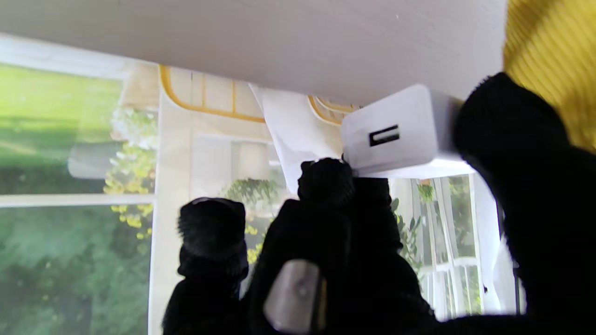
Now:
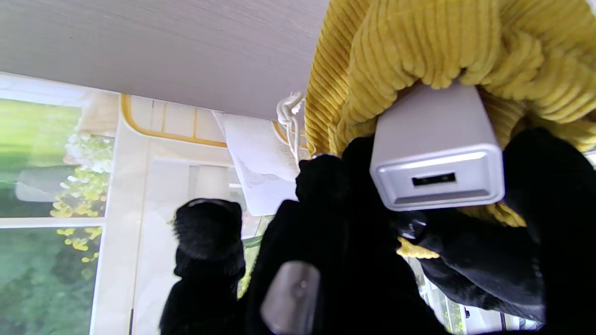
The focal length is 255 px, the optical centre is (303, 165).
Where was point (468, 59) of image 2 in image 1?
out of view
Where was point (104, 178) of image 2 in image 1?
[151, 155]
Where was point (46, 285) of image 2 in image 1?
[106, 261]
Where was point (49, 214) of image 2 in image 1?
[102, 191]
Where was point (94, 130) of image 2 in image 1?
[137, 104]
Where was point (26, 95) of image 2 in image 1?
[68, 66]
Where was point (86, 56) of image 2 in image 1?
[134, 23]
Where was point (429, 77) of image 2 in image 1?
out of view
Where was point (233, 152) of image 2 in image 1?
[272, 128]
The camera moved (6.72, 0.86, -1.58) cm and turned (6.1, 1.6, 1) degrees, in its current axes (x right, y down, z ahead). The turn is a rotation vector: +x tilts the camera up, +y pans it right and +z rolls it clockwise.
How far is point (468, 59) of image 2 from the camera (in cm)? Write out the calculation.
Same point in image 1: out of view, so can't triangulate
Depth by eye ≈ 6.5 cm
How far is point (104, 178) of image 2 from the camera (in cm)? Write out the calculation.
Same point in image 1: (151, 155)
Lens distortion: small
With the camera's turn undone = (151, 155) rotated by (-6.1, -1.6, -1) degrees = (141, 185)
Parallax in x = 141 - 104 = 37 px
Pixels from centre = 141 - 303 = -162 px
Depth = (focal length · move right - pixels from centre · move ahead) / parallax = (255 · 6.72 - (-162) · (-1.58)) / 37 = (1713.6 - 255.96) / 37 = 1457.64 / 37 = 39.4 cm
